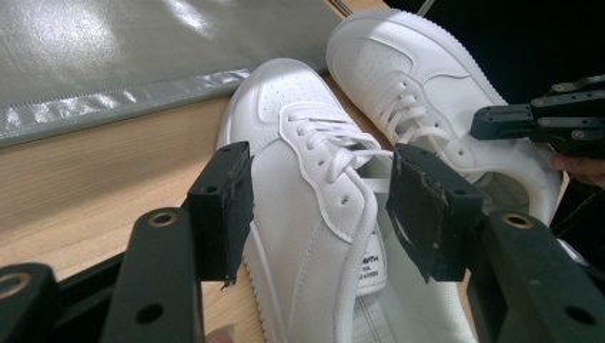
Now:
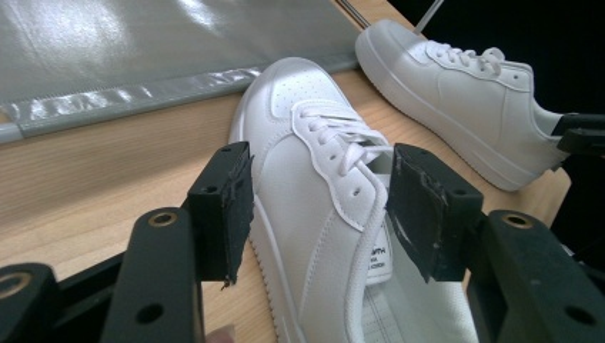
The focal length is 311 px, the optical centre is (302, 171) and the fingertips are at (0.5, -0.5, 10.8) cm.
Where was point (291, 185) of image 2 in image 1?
[278, 192]
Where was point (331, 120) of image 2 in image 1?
[320, 123]
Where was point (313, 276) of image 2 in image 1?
[301, 289]
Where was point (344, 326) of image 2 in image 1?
[333, 342]
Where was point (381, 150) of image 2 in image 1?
[372, 154]
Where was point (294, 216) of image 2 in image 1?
[282, 225]
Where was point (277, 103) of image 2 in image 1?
[265, 106]
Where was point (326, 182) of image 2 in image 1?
[313, 189]
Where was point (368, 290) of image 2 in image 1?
[362, 300]
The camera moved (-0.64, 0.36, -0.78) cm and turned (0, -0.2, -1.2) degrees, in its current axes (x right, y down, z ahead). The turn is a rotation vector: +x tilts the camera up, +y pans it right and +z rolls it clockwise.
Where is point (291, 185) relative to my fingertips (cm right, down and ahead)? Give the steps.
In image 1: (278, 192)
Lens distortion: small
Without the rotation = (278, 192) rotated by (0, 0.2, 1.2) degrees = (279, 191)
Shift in x = 279 - 291 = -12 px
Pixels from centre = 279 - 302 = -23 px
Depth = (focal length * move right - pixels from centre * move ahead) / shift = (311 * (-0.64) - (-23) * (-0.78)) / (-12) = (-199.04 - 17.94) / (-12) = -216.98 / (-12) = 18.1 cm
Right of the camera = (x - centre x) * depth / focal length = (291 - 302) * 18.1 / 311 = -0.6 cm
Down from the camera = (y - centre y) * depth / focal length = (185 - 171) * 18.1 / 311 = 0.8 cm
Offset = (right, down, depth) - fingertips = (-0.6, 0.8, 18.1) - (0.5, -0.5, 10.8) = (-1.1, 1.3, 7.3) cm
If I closed now, would that point be between the fingertips? no
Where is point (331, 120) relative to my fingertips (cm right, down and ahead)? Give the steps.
In image 1: (320, 123)
Lens distortion: small
Without the rotation = (320, 123) rotated by (0, 0.2, 1.2) degrees = (322, 123)
Shift in x = 322 - 331 = -9 px, too small to triangulate
Estimated depth ≈ 20.2 cm
Right of the camera = (x - centre x) * depth / focal length = (331 - 302) * 20.2 / 311 = 1.9 cm
Down from the camera = (y - centre y) * depth / focal length = (120 - 171) * 20.2 / 311 = -3.3 cm
Offset = (right, down, depth) - fingertips = (1.9, -3.3, 20.2) - (0.5, -0.5, 10.8) = (1.4, -2.8, 9.4) cm
If I closed now, would that point be between the fingertips? no
